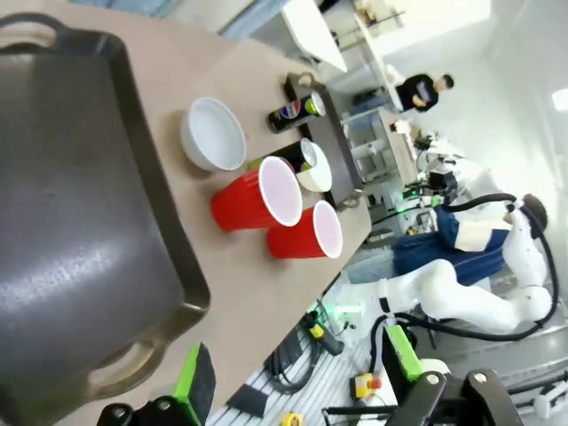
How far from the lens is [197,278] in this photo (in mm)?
376

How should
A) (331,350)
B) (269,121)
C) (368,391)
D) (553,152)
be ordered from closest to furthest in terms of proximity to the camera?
1. (269,121)
2. (331,350)
3. (368,391)
4. (553,152)

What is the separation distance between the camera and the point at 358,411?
25.53 inches

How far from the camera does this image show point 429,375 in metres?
0.087

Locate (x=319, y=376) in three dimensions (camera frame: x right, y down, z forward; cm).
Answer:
(10.2, 45.9, 85.2)

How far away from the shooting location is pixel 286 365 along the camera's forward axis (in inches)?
28.26

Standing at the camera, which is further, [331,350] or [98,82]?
[331,350]

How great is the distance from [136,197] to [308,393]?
0.708 metres

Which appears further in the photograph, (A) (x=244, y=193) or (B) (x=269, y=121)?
(B) (x=269, y=121)

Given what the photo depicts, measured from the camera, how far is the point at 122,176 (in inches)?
13.44

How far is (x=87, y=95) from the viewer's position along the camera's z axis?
12.33 inches

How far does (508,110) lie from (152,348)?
4529mm

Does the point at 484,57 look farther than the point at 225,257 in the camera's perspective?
Yes

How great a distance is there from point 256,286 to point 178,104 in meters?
0.310

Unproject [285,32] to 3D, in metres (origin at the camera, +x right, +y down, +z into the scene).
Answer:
(0.006, -0.669, 1.030)

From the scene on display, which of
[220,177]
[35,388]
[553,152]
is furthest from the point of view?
[553,152]

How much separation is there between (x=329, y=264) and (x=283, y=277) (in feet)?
0.672

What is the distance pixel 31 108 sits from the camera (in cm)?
24.7

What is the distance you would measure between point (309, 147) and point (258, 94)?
22.2 centimetres

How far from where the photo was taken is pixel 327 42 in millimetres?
1385

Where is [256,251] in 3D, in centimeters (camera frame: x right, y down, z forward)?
(-4.4, 5.6, 52.9)

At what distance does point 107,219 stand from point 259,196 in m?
0.185

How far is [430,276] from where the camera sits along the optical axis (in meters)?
0.839
